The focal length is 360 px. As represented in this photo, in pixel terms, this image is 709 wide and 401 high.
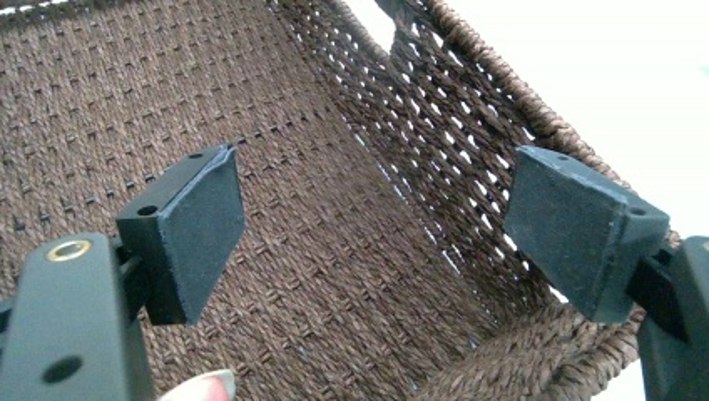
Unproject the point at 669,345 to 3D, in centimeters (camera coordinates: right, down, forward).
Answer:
(5.5, 2.5, 6.4)

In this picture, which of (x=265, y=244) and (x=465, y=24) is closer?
(x=465, y=24)

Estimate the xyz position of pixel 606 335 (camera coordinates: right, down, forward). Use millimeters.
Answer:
(68, 36, 97)

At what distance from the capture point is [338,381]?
0.602ft

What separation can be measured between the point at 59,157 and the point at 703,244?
0.974ft

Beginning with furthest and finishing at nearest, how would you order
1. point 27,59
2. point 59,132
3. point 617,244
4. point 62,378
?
point 27,59
point 59,132
point 617,244
point 62,378

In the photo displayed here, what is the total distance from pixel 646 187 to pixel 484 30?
187 millimetres

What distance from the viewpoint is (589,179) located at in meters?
0.080

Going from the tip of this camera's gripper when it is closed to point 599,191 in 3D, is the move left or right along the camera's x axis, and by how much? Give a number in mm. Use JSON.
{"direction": "right", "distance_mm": 46}

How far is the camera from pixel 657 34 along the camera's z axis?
359 mm

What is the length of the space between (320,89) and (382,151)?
0.244 ft

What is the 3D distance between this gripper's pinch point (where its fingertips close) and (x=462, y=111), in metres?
0.079

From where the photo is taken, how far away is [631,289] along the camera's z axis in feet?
0.245

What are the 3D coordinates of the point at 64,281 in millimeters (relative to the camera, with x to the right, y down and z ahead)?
(-48, 13, 59)

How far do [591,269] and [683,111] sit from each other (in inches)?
13.43

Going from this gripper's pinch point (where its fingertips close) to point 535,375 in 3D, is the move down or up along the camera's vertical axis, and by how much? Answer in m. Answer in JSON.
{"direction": "down", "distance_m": 0.053}

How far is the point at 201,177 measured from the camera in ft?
0.277

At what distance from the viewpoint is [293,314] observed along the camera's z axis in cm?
19.6

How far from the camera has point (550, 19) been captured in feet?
1.151

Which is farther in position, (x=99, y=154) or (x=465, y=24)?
(x=99, y=154)

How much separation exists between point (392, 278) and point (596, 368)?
0.427ft

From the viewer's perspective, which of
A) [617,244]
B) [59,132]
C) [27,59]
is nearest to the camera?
[617,244]

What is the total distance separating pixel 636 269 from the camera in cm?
7.3

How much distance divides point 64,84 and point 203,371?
0.222 m

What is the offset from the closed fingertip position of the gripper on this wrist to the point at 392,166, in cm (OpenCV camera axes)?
(2.0, -1.8, 13.3)

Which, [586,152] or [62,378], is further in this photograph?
[586,152]

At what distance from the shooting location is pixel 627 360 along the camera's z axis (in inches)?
3.48
